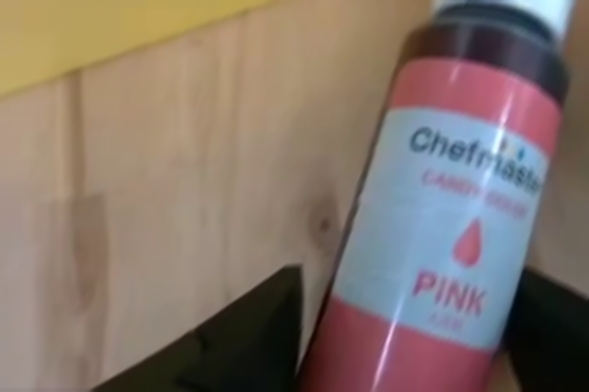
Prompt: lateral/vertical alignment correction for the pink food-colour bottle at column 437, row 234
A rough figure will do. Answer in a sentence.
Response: Aligning the claw with the pink food-colour bottle at column 437, row 234 in the gripper's own frame takes 0 cm to the right and 2 cm up.

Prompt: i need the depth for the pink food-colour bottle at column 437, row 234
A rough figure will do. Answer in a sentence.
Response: The camera depth at the pink food-colour bottle at column 437, row 234 is 8 cm.

